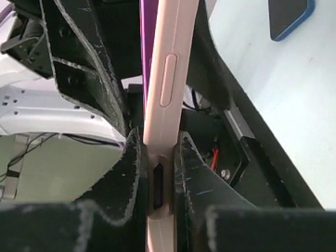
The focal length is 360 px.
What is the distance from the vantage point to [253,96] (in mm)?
491

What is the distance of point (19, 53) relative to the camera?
1.149 feet

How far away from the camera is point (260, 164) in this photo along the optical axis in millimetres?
442

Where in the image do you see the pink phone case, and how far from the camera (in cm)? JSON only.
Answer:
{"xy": [177, 9], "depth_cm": 10.0}

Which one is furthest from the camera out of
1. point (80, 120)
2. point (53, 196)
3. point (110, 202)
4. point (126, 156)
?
point (53, 196)

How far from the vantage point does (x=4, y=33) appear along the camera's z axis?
375mm

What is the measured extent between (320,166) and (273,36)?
18.8cm

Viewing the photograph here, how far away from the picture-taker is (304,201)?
36.2cm

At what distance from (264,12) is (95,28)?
1.299 feet

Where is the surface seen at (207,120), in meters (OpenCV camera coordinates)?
(0.058, -0.008, 0.535)

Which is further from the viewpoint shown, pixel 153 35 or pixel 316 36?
pixel 316 36

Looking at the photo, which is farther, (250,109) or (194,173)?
(250,109)

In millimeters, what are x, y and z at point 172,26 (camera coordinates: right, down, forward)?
(1, -29, 102)

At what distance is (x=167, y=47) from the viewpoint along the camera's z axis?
106mm

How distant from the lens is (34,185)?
3.093 ft

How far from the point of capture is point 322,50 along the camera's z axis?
37.5 centimetres

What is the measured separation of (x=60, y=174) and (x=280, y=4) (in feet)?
2.281

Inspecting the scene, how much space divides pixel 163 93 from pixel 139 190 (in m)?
0.037
